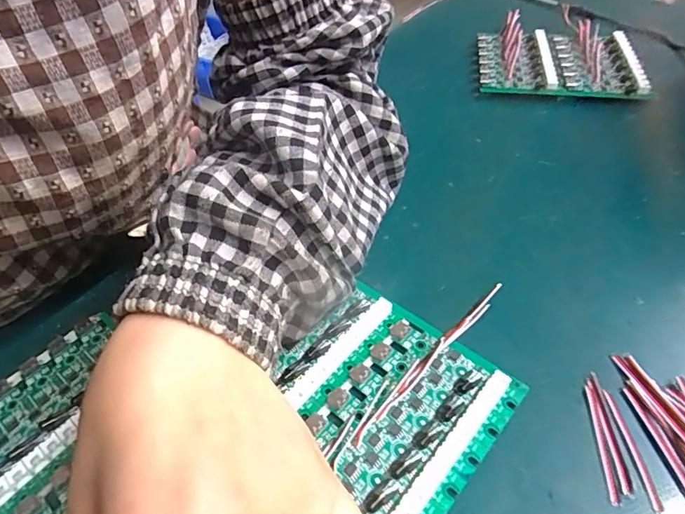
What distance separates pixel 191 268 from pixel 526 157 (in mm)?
271

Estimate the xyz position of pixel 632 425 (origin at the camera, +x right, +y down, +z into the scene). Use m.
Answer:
(0.119, 0.071, 0.210)

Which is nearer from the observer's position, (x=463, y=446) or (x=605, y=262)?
(x=463, y=446)

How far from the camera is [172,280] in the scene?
165 millimetres

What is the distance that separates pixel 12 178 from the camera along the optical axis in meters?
0.159

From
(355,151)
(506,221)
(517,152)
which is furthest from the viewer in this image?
(517,152)

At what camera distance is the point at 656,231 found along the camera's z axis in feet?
0.973

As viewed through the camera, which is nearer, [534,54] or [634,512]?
[634,512]

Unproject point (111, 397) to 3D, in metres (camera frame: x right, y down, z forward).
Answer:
(-0.073, 0.044, 0.137)

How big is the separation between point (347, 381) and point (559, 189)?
0.206 m

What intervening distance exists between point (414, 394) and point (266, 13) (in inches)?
8.04

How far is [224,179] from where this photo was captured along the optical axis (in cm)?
18.6

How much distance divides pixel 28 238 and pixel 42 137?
0.046 meters

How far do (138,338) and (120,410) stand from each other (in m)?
0.026

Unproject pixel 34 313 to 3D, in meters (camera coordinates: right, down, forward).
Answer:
(-0.175, 0.032, 0.240)

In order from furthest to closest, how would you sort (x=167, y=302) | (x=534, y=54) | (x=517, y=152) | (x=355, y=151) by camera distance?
(x=534, y=54)
(x=517, y=152)
(x=355, y=151)
(x=167, y=302)

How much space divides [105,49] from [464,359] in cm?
20.2

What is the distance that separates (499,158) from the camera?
1.118 feet

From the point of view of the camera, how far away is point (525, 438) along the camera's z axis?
8.12 inches

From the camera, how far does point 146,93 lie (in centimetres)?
18.1

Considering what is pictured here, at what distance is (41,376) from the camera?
216 millimetres

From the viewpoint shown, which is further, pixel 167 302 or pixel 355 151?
pixel 355 151

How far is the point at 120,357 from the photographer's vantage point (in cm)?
14.7
